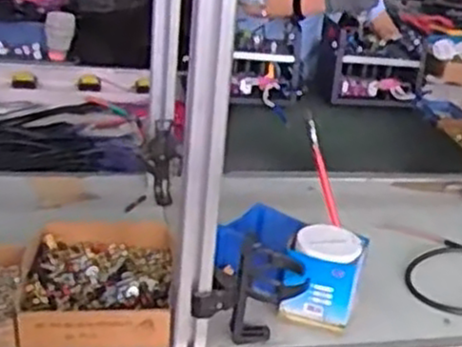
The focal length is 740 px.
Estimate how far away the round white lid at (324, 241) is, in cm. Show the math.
Edge pixels: (296, 235), (362, 250)
Actual span ≈ 9.1 cm
Span in the image = √((362 − 296)² + (250 − 235)²) = 68 px
Distance from the camera = focal length × actual span / span in the image = 740 × 9.1 / 68 = 99.0 cm
